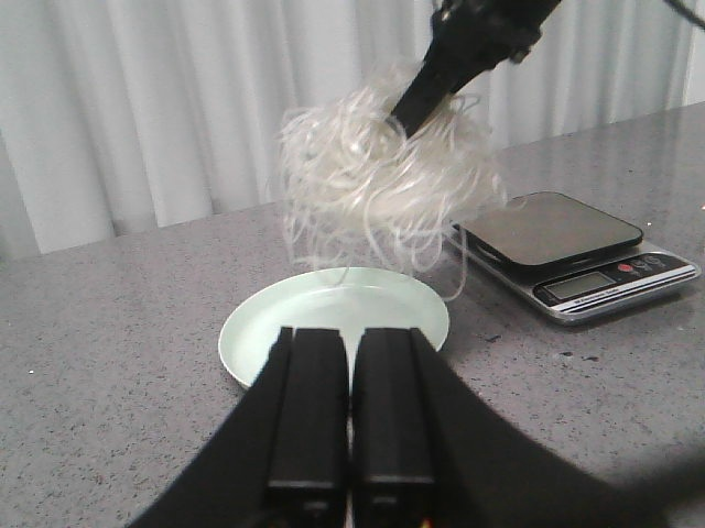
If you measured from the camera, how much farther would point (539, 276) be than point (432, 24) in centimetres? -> Depth difference is 13.0 cm.
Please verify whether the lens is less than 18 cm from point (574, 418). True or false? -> False
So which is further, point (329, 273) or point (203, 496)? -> Point (329, 273).
